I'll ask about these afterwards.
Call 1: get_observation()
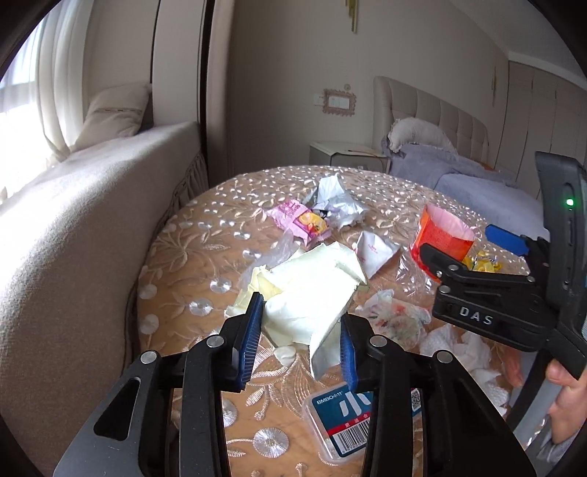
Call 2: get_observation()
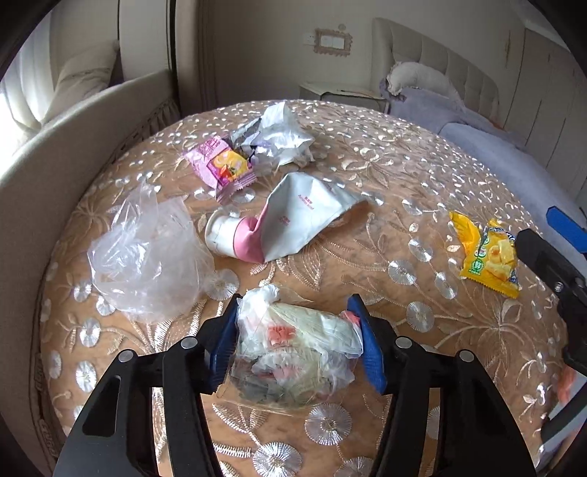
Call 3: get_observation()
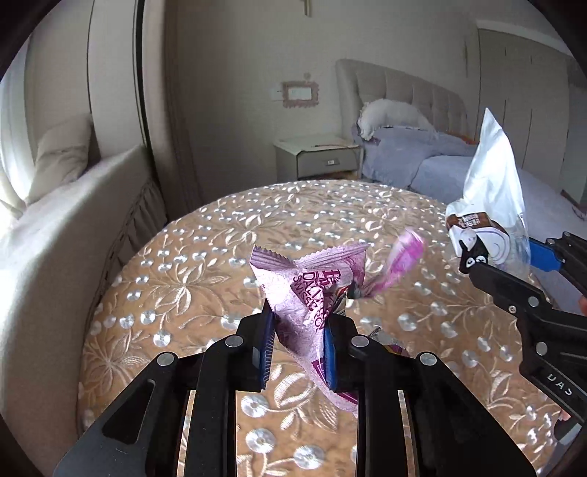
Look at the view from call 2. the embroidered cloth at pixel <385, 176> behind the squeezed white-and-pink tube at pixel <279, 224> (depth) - 9.4 centimetres.
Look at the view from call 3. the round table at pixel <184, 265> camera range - 31.1 centimetres.
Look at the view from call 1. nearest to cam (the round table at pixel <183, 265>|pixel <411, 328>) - Pixel <411, 328>.
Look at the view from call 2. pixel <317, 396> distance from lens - 7.6 centimetres.
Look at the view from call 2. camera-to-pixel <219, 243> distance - 14.0 centimetres.
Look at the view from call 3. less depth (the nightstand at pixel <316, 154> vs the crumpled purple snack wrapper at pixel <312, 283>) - The crumpled purple snack wrapper.
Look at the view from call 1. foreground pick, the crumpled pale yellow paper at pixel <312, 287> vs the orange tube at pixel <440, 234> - The crumpled pale yellow paper.
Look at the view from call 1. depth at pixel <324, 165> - 137.5 centimetres.
